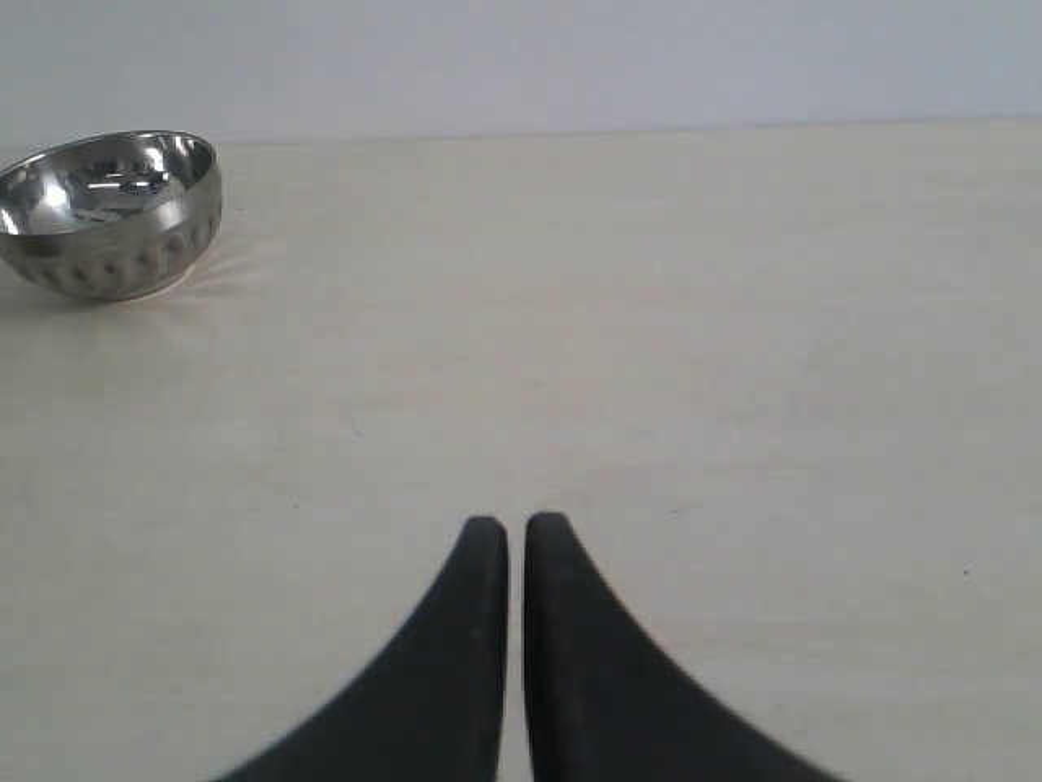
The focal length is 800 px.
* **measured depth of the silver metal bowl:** 43 centimetres
